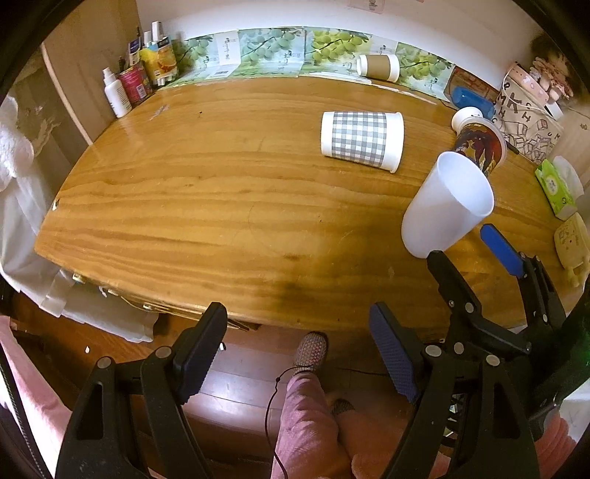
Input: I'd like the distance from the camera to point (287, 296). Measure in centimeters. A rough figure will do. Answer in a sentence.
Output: The camera sees point (287, 296) at a depth of 18 cm.
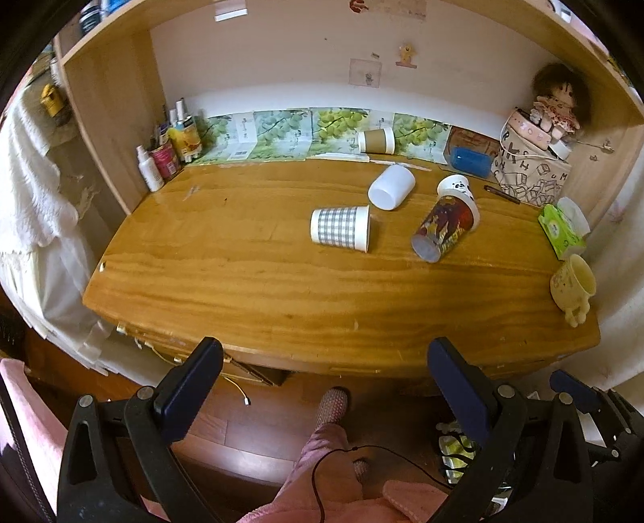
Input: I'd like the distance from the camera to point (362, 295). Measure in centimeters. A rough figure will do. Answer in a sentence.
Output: The camera sees point (362, 295) at a depth of 35 cm.
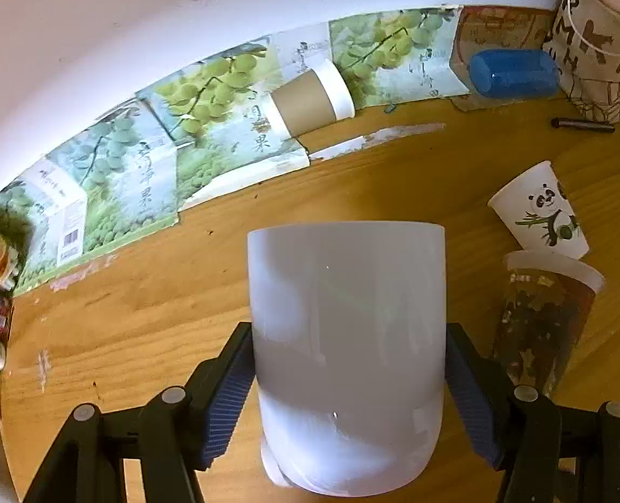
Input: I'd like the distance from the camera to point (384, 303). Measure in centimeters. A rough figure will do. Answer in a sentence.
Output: The camera sees point (384, 303) at a depth of 8 cm.
